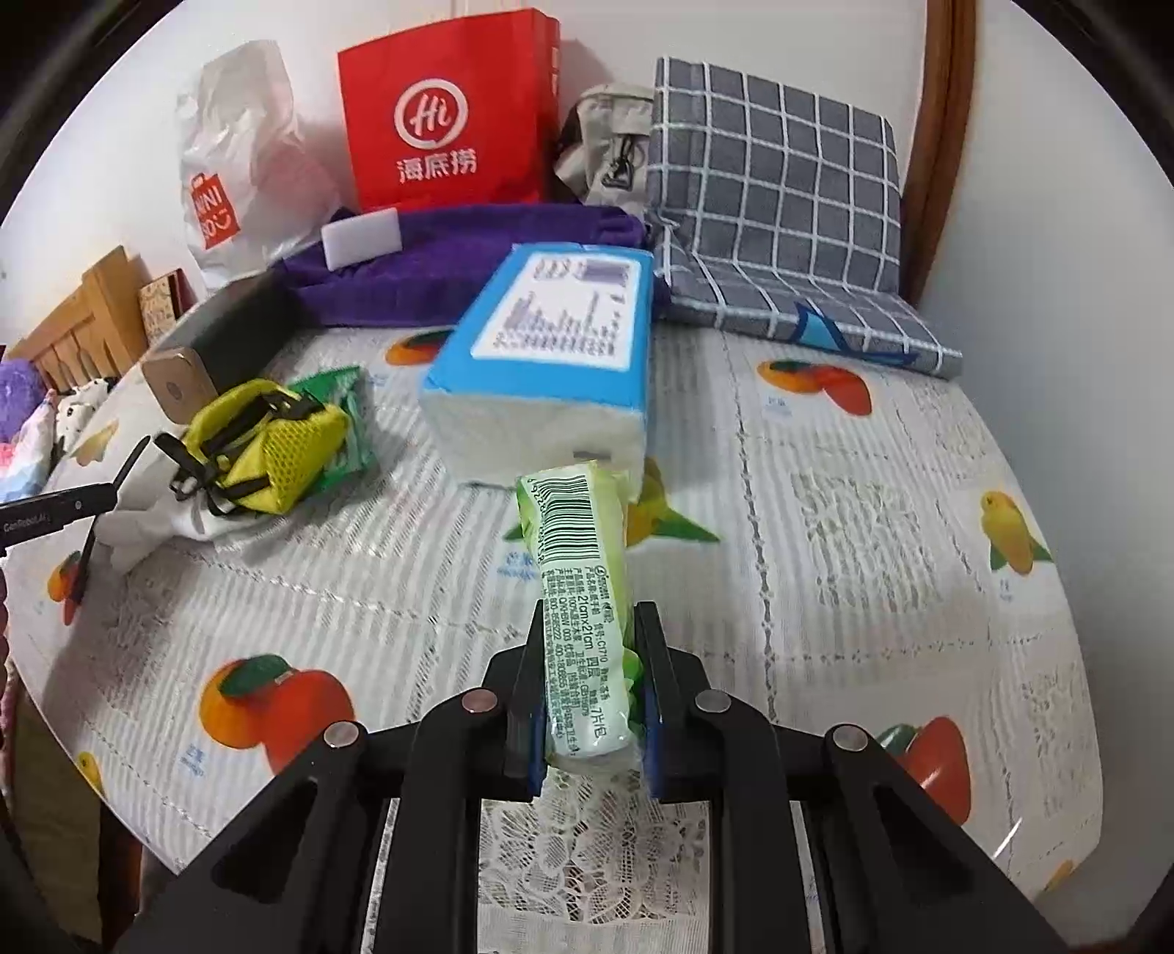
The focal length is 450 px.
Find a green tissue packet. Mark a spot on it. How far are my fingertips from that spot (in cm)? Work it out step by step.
Where the fingertips would meet: at (600, 624), depth ≈ 12.9 cm
Green tissue packet: at (583, 586), depth ≈ 9.3 cm
Forward = object depth − fingertip depth = 9.3 − 12.9 = -3.6 cm
Right of the fingertips ≈ -0.4 cm
Down from the fingertips ≈ -1.8 cm
Total distance = √(forward² + right² + down²) = √((-3.6)² + (-0.4)² + (-1.8)²) = 4.0 cm
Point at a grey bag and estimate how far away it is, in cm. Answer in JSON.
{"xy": [610, 139], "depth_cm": 35.9}
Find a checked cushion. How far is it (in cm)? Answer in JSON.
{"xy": [770, 191], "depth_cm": 32.4}
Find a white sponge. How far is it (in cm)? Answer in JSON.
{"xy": [361, 236], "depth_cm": 35.1}
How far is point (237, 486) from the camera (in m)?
0.15
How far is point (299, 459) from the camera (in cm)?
17.1
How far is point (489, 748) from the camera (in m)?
0.07
